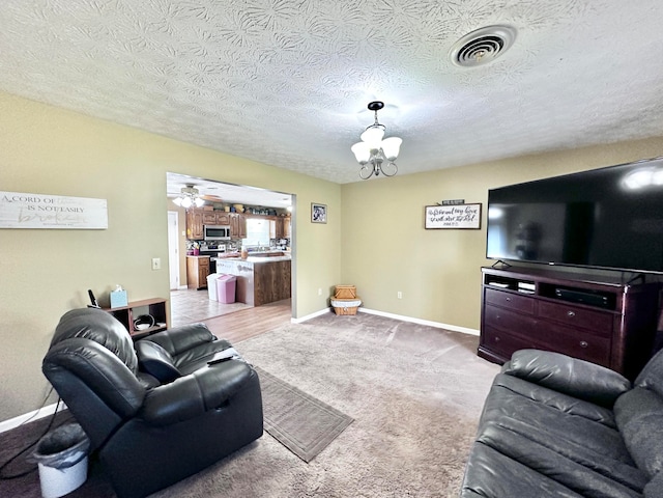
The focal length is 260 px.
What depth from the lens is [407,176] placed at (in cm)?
426

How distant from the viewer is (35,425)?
1966 millimetres

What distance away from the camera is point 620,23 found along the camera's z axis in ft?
3.92

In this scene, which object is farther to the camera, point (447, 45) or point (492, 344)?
point (492, 344)

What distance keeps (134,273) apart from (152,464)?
1773mm

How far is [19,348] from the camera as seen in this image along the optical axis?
6.45 feet

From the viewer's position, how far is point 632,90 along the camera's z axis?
1760 millimetres

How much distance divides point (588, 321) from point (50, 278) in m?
4.52

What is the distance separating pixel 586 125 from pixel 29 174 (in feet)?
15.2

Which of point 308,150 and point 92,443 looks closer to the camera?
point 92,443

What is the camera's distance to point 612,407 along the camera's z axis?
1428 millimetres

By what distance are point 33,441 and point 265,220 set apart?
780 centimetres

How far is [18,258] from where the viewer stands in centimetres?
195

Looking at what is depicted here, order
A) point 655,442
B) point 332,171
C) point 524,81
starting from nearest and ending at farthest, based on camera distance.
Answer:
point 655,442 < point 524,81 < point 332,171

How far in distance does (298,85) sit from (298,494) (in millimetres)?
2447

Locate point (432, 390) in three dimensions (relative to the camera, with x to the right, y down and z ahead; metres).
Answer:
(0.94, 1.32, 2.41)

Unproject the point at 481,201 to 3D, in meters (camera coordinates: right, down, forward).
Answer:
(2.07, -0.65, 3.58)

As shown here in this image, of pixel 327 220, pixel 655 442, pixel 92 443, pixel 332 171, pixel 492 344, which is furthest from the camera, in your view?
pixel 327 220

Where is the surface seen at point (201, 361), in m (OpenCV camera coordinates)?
(-1.01, 0.87, 2.01)

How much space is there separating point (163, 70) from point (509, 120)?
2.65 m

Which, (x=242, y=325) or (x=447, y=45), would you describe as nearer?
(x=447, y=45)

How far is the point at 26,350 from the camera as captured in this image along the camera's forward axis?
199 cm

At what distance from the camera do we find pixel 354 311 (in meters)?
4.73
